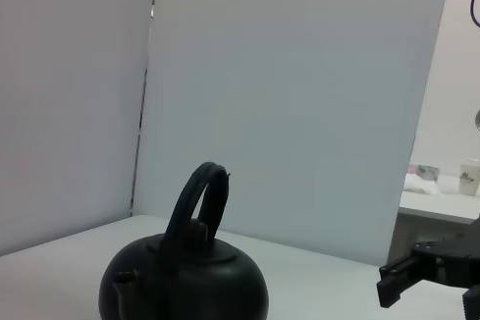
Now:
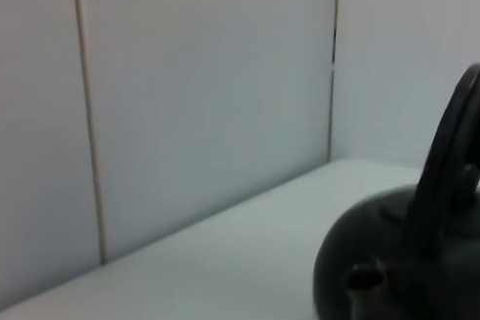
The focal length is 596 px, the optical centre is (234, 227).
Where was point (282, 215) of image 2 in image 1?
[85, 254]
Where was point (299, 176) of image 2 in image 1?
[105, 225]
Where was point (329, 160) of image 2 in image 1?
[131, 215]
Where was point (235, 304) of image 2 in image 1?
[39, 314]
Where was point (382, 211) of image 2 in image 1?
[147, 245]
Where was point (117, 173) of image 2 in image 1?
out of view
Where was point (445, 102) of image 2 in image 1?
hidden
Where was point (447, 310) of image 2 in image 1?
[177, 306]
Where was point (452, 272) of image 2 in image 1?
[182, 283]
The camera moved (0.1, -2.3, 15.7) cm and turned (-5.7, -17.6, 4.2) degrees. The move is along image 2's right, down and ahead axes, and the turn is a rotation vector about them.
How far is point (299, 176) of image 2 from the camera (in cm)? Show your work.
In image 1: (105, 225)
Lens distortion: small
Corrected for the turn = (105, 225) rotated by (5.7, 17.6, -4.2) degrees = (288, 168)
Shift in x = 288 - 299 = -11 px
Pixels from centre = 288 - 234 = 54 px
Depth = (focal length * move right - pixels from centre * move ahead) / shift = (596 * 0.1 - 54 * 15.7) / (-11) = (59.6 - 847.8) / (-11) = -788.2 / (-11) = 71.7 cm
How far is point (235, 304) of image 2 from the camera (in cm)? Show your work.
In image 1: (39, 314)
Lens distortion: small
Corrected for the turn = (39, 314) rotated by (5.7, 17.6, -4.2) degrees = (234, 258)
Shift in y = 258 - 304 = -46 px
Pixels from centre = 258 - 227 = 31 px
Depth = (focal length * move down - pixels from centre * move ahead) / shift = (596 * (-2.3) - 31 * 15.7) / (-46) = (-1370.8 - 486.7) / (-46) = -1857.5 / (-46) = 40.4 cm
